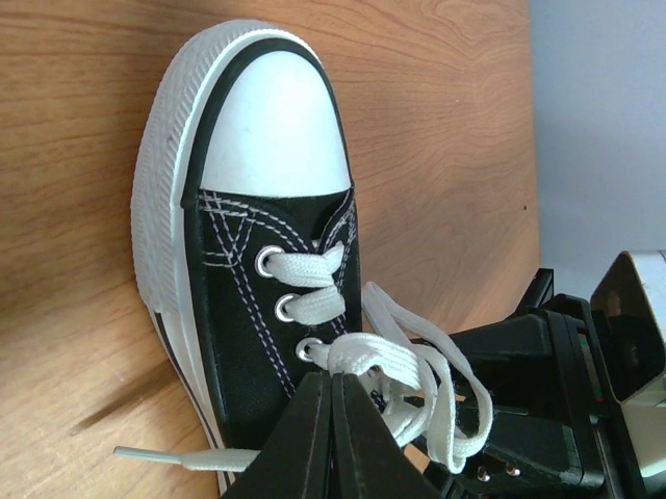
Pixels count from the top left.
Q: Guess how far the spot at <19, 430> is from the lens.
1. 0.061m
2. 0.102m
A: 2
Q: Is it the case that the spot at <148, 277> is closer to the camera than the spot at <478, 330>?
1. No
2. Yes
A: 2
Q: Give me the depth of the spot at <284, 181>.
1. 0.240m
2. 0.489m
3. 0.997m
4. 0.118m
A: 4
